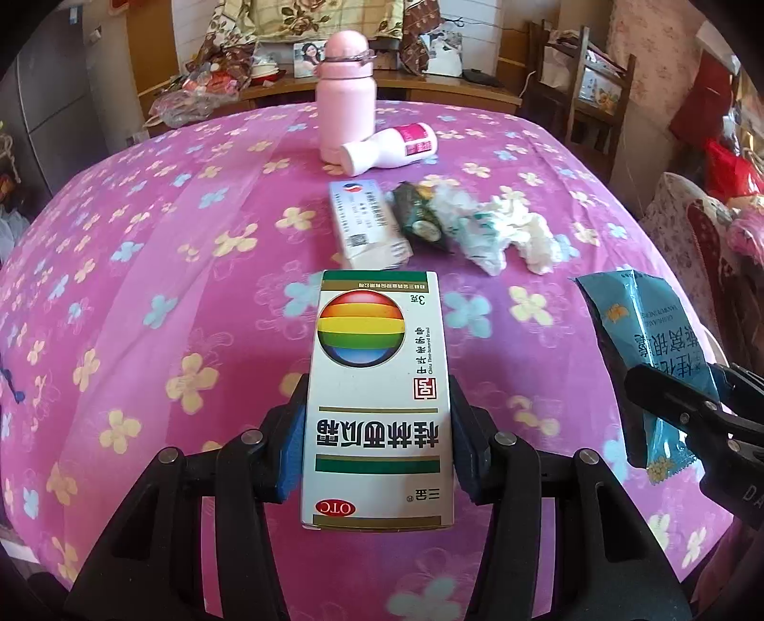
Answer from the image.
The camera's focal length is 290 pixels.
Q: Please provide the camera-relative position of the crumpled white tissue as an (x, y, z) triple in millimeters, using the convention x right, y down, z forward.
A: [115, -69, 220]
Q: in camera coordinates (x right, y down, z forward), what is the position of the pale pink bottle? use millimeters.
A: [-33, -229, 250]
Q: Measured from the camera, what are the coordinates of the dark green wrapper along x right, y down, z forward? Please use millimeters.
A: [31, -67, 206]
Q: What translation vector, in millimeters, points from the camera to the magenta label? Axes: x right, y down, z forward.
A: [42, -201, 288]
